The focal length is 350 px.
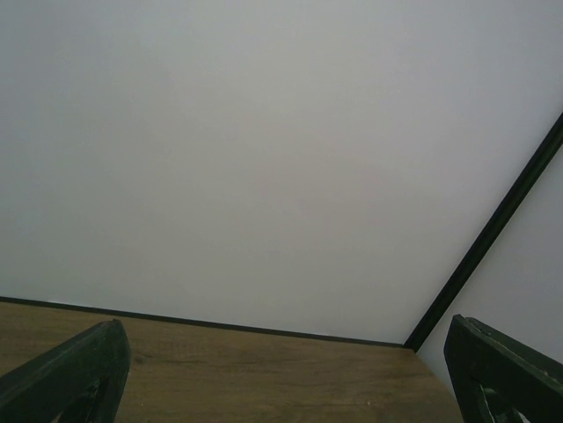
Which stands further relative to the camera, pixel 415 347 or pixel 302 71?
pixel 415 347

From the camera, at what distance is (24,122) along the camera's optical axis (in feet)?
1.442

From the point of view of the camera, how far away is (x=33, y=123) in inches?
17.48

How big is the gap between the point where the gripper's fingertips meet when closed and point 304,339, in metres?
0.707

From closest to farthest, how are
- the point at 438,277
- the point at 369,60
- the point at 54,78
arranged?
the point at 54,78, the point at 369,60, the point at 438,277

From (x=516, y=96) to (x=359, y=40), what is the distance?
1.420ft

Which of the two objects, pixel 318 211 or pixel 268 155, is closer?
pixel 268 155

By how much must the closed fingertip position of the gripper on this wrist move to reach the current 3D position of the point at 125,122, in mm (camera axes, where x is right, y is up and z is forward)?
(-226, 164, 388)

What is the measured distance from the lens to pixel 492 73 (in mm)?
695

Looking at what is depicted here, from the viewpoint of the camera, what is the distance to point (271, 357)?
0.653 metres

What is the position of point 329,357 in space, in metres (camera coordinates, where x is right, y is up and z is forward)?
(0.096, -0.307, 0.740)

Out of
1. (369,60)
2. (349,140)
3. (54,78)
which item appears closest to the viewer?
(54,78)

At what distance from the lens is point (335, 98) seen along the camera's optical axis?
0.589 m

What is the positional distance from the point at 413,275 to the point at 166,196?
2.110ft

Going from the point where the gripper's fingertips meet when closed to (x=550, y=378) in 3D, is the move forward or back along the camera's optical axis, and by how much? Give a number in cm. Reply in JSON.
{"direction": "back", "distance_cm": 3.5}

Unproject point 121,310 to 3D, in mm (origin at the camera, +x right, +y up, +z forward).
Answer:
(-289, -170, 607)

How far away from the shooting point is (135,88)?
47.0cm

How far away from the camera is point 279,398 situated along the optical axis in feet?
1.858

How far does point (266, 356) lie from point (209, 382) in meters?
0.144

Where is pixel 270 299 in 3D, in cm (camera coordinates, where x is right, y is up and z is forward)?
(-3.1, -17.8, 72.8)

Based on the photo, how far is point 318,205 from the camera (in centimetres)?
67.1

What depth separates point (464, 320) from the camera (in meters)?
0.087

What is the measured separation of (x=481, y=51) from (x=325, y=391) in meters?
0.714

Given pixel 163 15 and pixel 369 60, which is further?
pixel 369 60

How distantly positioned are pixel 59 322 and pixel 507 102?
3.103 feet

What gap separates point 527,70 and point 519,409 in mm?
883

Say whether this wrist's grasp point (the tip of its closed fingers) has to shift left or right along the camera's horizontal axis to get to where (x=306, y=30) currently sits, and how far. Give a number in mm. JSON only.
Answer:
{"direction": "right", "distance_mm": 32}
